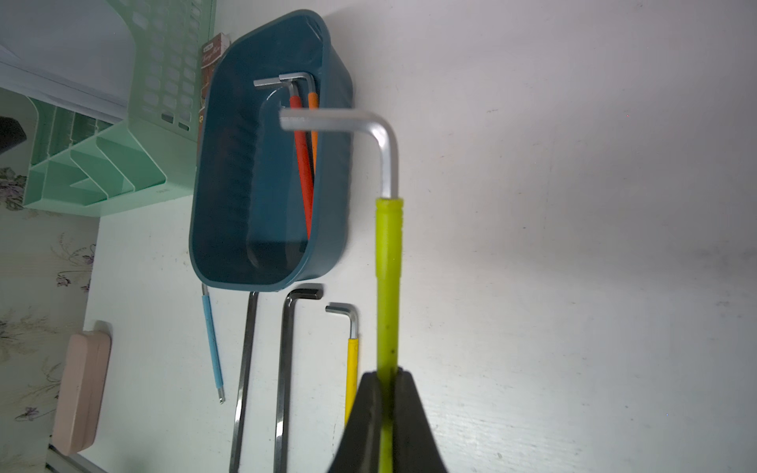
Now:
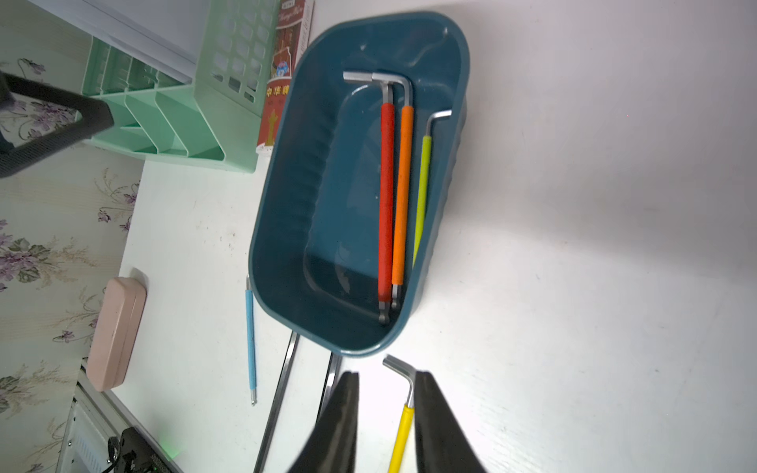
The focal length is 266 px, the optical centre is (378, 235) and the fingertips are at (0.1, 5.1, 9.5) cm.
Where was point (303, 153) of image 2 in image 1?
[230, 153]
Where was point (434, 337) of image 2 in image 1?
[363, 271]
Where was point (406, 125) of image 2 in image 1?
[313, 109]
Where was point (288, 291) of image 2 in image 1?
[234, 271]
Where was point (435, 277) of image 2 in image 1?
[355, 220]
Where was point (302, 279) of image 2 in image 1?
[248, 262]
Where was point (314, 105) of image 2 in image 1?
[233, 112]
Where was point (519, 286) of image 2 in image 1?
[417, 203]
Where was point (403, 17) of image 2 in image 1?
[282, 19]
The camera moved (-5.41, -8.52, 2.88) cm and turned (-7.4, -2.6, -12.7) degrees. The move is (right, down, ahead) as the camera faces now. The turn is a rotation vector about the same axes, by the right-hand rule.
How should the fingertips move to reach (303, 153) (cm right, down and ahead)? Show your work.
Match in image 1: (230, 153)
Lens distortion: small
Without the rotation = (230, 153) rotated by (7.4, 2.6, 12.7) degrees = (263, 85)
Parallax in y = 85 - 153 = -68 px
Pixels from centre = 85 - 235 = -150 px
Depth = (focal length * move down - pixels from centre * move ahead) / parallax = (266 * (-8.52) - (-150) * 2.88) / (-68) = (-2266.32 - (-432)) / (-68) = -1834.32 / (-68) = 27.0 cm
Right of the camera ~ -7.7 cm
Down from the camera ~ -7.8 cm
From the fingertips = (right, down, depth) - fingertips = (-7.7, -7.8, 27.0) - (0.1, 5.1, 9.5) = (-7.8, -12.9, 17.5) cm
Would closing now pinch that exact spot? no
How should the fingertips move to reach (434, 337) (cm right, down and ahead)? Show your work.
Match in image 1: (363, 271)
Lens distortion: small
Without the rotation = (363, 271) rotated by (7.4, 2.6, 12.7) degrees = (371, 234)
Parallax in y = 234 - 337 = -103 px
Pixels from centre = 234 - 235 = -1 px
Depth = (focal length * move down - pixels from centre * move ahead) / parallax = (266 * (-8.52) - (-1) * 2.88) / (-103) = (-2266.32 - (-2.88)) / (-103) = -2263.44 / (-103) = 22.0 cm
Right of the camera ~ 4.6 cm
Down from the camera ~ 7.9 cm
From the fingertips = (right, down, depth) - fingertips = (4.6, 7.9, 22.0) - (0.1, 5.1, 9.5) = (4.5, 2.8, 12.5) cm
Would closing now pinch that exact spot? no
